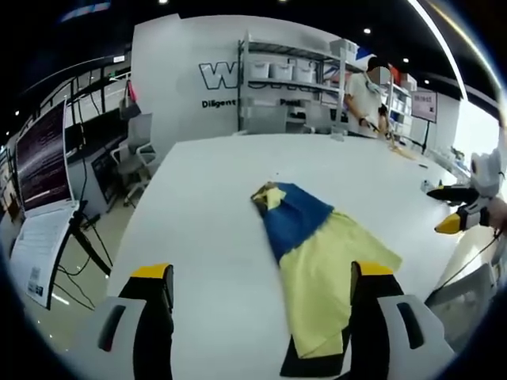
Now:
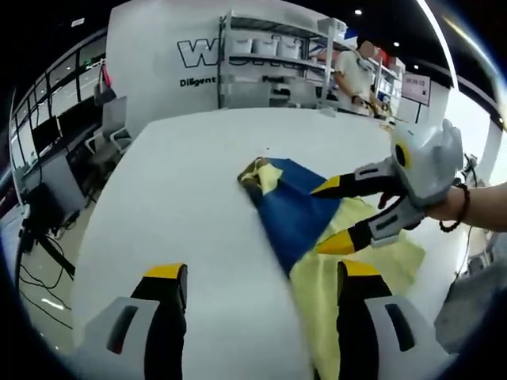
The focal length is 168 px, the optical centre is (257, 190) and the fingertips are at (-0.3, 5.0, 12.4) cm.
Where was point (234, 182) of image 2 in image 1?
[247, 200]
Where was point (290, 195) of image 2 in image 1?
[288, 211]
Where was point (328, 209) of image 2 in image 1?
[316, 222]
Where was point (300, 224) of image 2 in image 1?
[293, 232]
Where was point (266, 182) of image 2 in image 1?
[272, 201]
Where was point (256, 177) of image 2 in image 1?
[264, 197]
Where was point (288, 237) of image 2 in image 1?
[283, 240]
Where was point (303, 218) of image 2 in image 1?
[295, 228]
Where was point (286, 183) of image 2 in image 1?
[287, 202]
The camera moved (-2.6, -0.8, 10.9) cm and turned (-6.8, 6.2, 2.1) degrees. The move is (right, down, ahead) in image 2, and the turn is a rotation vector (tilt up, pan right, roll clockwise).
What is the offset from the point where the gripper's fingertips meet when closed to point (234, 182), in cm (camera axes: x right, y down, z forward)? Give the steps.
Match in image 1: (247, 200)
Lens distortion: small
Corrected for the turn = (247, 200) rotated by (6.8, -6.2, -2.1) degrees = (229, 181)
Shift in x = 229 - 234 = -5 px, too small to triangulate
Depth by eye ≈ 34.0 cm
Right of the camera = (x - centre x) · depth / focal length = (234 - 257) · 34.0 / 168 = -4.7 cm
Down from the camera = (y - centre y) · depth / focal length = (182 - 190) · 34.0 / 168 = -1.6 cm
From the fingertips = (right, down, depth) - fingertips = (-4.7, -1.6, 34.0) - (-0.3, 5.0, 12.4) = (-4.4, -6.6, 21.6) cm
Between the fingers? no
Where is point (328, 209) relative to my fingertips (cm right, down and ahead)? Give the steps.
Match in image 1: (316, 222)
Lens distortion: small
Corrected for the turn = (316, 222) rotated by (6.8, -6.2, -2.1) degrees = (296, 199)
Shift in x = 296 - 328 = -32 px
Pixels from centre = 296 - 257 = 39 px
Depth = (focal length · move right - pixels from centre · move ahead) / shift = (168 · (-2.6) - 39 · 10.9) / (-32) = (-436.8 - 425.1) / (-32) = -861.9 / (-32) = 26.9 cm
Right of the camera ≈ 12.2 cm
Down from the camera ≈ 3.3 cm
From the fingertips = (right, down, depth) - fingertips = (12.2, 3.3, 26.9) - (-0.3, 5.0, 12.4) = (12.5, -1.7, 14.5) cm
Between the fingers? no
